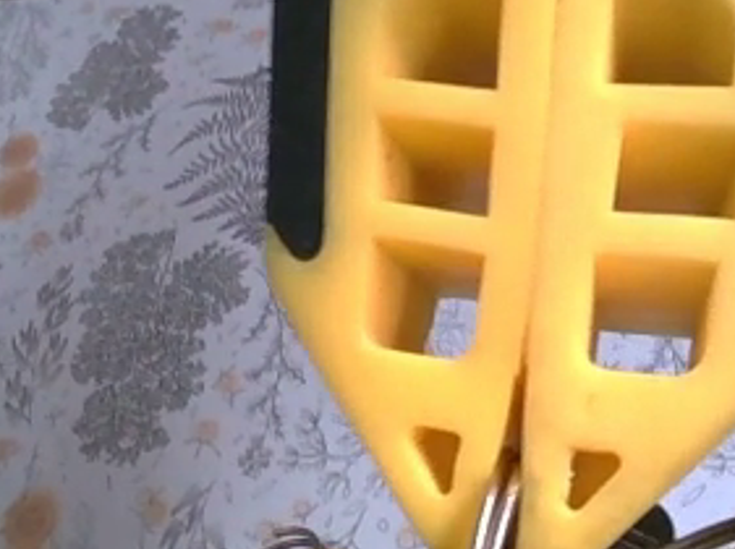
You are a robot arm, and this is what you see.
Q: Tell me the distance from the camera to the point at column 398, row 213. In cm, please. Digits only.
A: 9.1
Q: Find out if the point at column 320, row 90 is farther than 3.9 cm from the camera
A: Yes.
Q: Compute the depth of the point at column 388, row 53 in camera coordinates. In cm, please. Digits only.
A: 9.1
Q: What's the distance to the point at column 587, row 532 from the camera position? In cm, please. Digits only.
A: 9.0
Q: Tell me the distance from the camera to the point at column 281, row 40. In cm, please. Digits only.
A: 9.2
